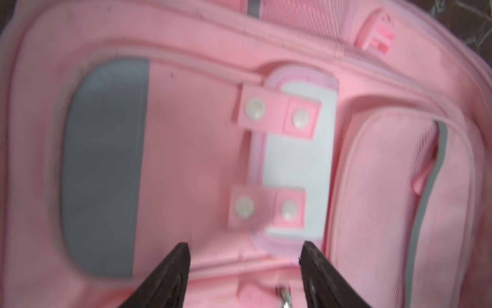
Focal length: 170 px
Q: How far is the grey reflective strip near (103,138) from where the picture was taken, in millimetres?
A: 87
